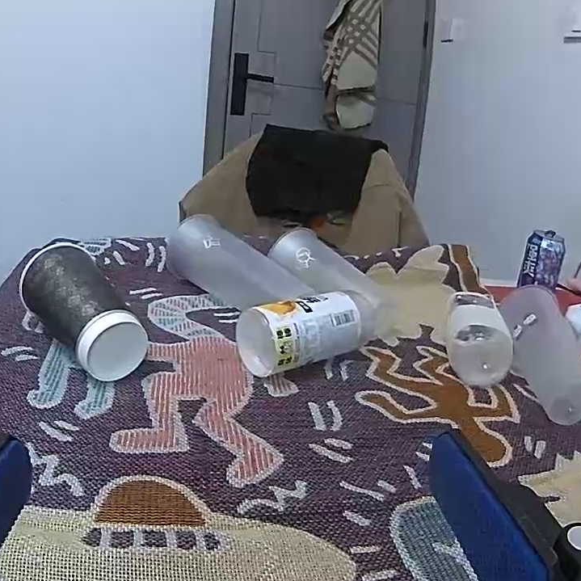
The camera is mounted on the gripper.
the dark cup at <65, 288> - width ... 7 centimetres
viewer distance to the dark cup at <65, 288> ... 44 centimetres
